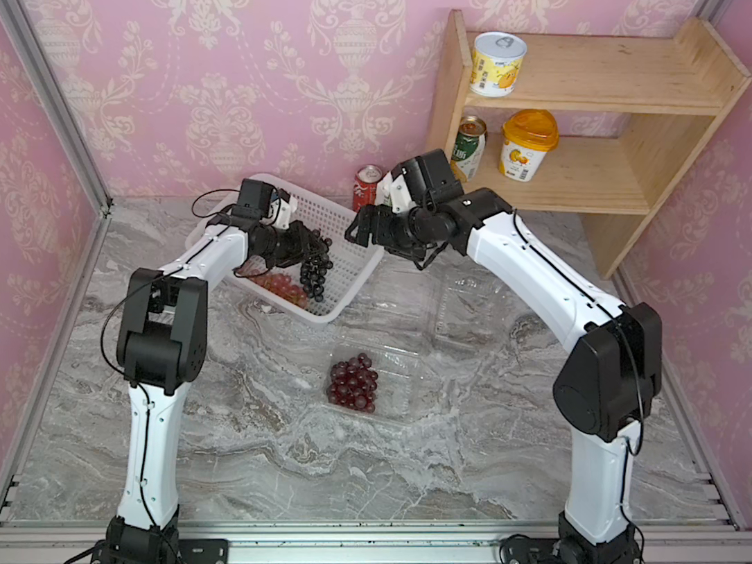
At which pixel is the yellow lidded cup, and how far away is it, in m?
(528, 134), 0.896 m
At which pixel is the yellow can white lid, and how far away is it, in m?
(497, 59), 0.728 m
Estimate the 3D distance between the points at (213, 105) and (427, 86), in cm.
43.4
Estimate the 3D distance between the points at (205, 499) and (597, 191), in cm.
87.0
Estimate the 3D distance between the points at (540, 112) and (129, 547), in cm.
92.4
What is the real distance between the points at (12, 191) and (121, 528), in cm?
61.1
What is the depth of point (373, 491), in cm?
82.3
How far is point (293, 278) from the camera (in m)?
1.018
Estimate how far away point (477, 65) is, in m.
0.750
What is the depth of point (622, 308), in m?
0.525
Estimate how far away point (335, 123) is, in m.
1.100
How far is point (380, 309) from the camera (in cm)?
104.0
